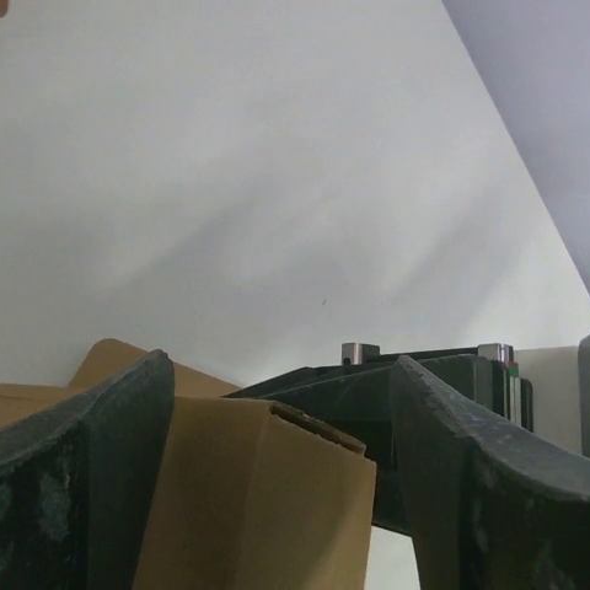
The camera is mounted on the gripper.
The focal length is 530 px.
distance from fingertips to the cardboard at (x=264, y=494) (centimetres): 3.7
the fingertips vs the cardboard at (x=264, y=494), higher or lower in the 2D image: higher
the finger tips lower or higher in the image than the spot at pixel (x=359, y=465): higher
